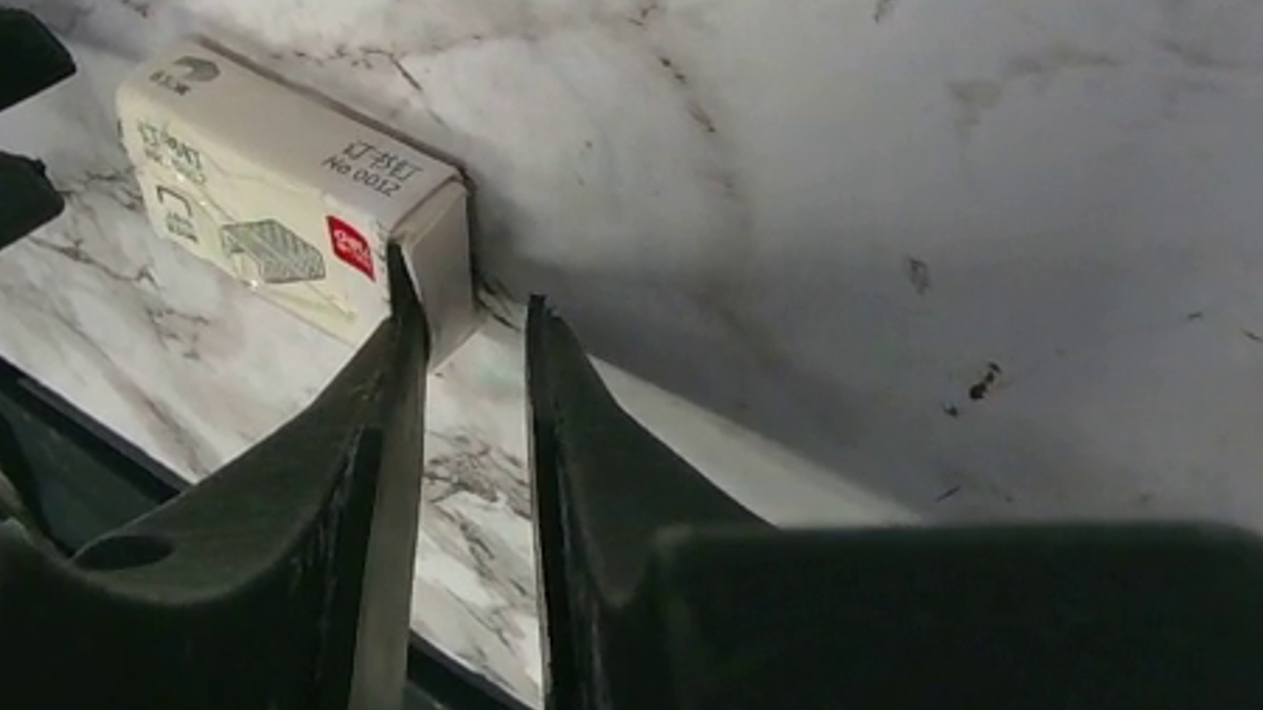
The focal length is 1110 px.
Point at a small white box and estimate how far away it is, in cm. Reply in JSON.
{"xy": [273, 186], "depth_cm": 15.0}
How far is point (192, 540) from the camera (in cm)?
7.6
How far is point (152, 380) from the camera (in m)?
0.276
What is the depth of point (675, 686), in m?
0.033
